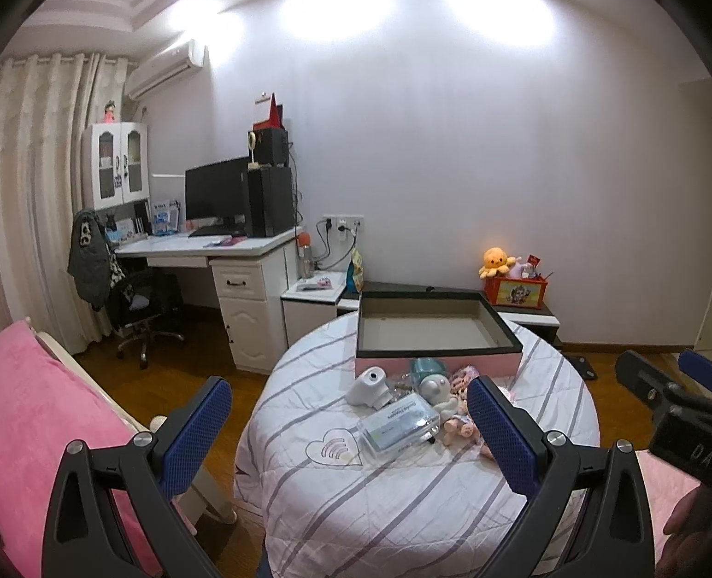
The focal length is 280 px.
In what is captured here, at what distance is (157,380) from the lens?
1.34 metres

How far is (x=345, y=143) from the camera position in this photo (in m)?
1.47

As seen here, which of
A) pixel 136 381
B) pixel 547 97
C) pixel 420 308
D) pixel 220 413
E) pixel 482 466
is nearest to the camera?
pixel 220 413

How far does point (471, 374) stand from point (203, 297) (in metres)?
2.23

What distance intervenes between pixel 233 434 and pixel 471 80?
2.20 meters

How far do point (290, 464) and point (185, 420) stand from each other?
271 millimetres

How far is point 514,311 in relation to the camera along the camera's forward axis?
4.342ft

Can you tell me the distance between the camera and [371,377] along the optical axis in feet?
1.23

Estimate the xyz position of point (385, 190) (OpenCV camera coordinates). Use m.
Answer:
(0.165, -0.554, 1.525)

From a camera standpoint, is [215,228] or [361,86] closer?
[361,86]

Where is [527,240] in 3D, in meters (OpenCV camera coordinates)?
(1.008, -0.288, 1.434)

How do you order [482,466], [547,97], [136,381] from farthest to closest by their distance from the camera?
1. [136,381]
2. [547,97]
3. [482,466]

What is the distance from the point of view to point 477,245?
151.6 cm

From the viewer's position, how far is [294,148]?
1.53 meters

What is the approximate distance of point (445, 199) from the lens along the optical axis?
1469 millimetres

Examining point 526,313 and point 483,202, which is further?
point 483,202

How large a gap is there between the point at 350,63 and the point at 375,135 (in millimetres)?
502

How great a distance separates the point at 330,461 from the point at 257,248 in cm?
108.9

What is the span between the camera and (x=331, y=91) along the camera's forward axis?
136.3cm

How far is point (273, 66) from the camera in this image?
4.427 ft

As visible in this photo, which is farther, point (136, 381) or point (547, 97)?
point (136, 381)

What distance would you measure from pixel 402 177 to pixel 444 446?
1.44 metres

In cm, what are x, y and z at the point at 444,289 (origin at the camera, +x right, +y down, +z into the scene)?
(52.1, -0.2, 161.9)
